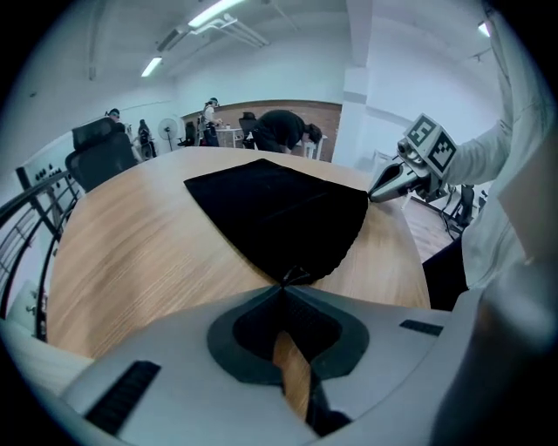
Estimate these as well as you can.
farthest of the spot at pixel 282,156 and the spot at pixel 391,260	The spot at pixel 282,156.
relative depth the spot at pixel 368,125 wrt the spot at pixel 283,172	1.506 metres.
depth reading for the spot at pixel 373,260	0.137 metres.
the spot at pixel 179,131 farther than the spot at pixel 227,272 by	3.464 metres.
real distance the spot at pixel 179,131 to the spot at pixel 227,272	6.059 metres.
